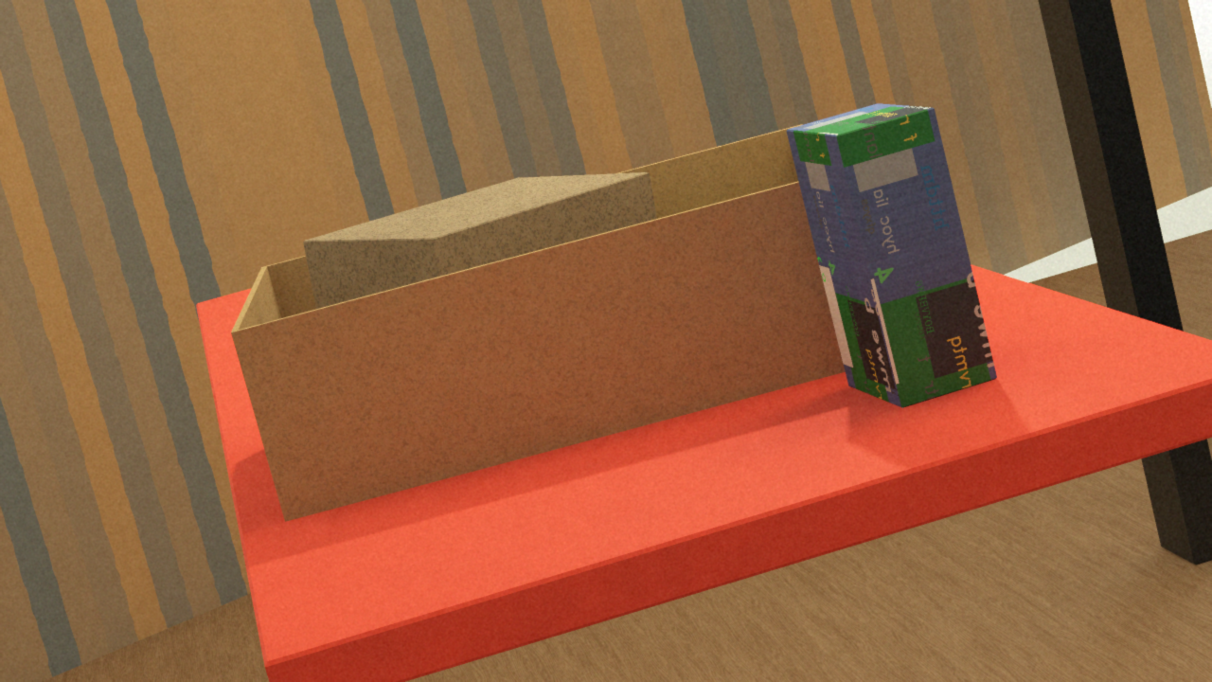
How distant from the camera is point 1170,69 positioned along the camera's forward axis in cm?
687.3

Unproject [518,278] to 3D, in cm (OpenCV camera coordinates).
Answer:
(-5.3, -3.7, 153.3)

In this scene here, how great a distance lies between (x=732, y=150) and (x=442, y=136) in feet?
12.179

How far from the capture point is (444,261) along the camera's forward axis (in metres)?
1.578

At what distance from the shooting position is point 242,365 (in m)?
1.530

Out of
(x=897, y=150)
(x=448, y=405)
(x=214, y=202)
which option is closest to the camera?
(x=897, y=150)

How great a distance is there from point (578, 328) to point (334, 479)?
0.173m

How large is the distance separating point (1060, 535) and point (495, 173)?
1.842 m

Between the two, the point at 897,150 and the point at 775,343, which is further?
the point at 775,343

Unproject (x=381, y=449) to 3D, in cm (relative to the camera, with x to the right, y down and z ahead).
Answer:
(-13.6, 6.6, 154.4)

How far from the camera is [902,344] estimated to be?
142.0cm

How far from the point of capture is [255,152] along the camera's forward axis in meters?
5.233

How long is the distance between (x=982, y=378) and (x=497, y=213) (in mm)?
358

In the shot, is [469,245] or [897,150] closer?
[897,150]

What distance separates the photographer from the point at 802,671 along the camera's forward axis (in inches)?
151.33

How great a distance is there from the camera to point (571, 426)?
155.0cm

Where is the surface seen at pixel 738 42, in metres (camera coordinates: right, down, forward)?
(0.310, -0.700, 5.988)

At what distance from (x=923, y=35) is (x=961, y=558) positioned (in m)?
2.421

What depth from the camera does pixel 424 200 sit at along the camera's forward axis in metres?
5.473

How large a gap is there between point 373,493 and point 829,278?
30.6cm

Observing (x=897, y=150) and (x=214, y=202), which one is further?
(x=214, y=202)

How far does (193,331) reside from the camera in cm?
514.7

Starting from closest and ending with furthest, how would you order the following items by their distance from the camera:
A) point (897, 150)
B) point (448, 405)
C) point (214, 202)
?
point (897, 150), point (448, 405), point (214, 202)
